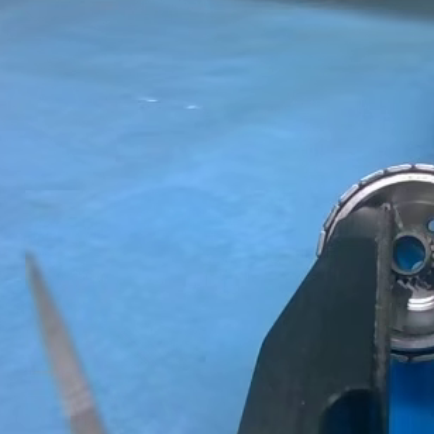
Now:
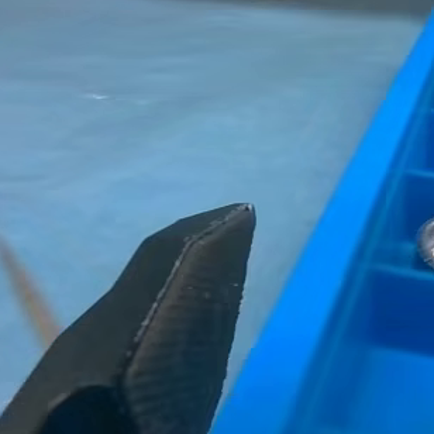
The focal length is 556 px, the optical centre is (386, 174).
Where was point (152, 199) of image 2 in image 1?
[203, 226]
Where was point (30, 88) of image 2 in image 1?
[84, 90]
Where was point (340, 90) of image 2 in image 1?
[407, 105]
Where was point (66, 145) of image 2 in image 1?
[116, 157]
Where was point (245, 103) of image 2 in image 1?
[305, 116]
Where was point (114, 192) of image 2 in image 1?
[163, 215]
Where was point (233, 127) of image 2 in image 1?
[291, 144]
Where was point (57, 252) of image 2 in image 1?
[97, 286]
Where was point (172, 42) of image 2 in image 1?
[230, 45]
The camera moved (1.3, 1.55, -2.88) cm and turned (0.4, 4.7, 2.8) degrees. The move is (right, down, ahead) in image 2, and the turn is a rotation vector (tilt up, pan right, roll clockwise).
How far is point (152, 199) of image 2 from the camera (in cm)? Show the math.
Same point in image 1: (203, 226)
Lens distortion: small
Without the rotation = (203, 226) rotated by (-0.4, -4.7, -2.8) degrees = (154, 242)
Parallax in y = 242 - 199 = 43 px
Pixels from centre = 242 - 174 = 68 px
Depth = (focal length · move down - pixels from centre · move ahead) / parallax = (556 · 1.55 - 68 · (-2.88)) / 43 = (861.8 - (-195.84)) / 43 = 1057.64 / 43 = 24.6 cm
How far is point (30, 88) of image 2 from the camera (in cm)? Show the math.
Same point in image 1: (84, 90)
Lens distortion: too large to triangulate
Depth ≈ 34.2 cm
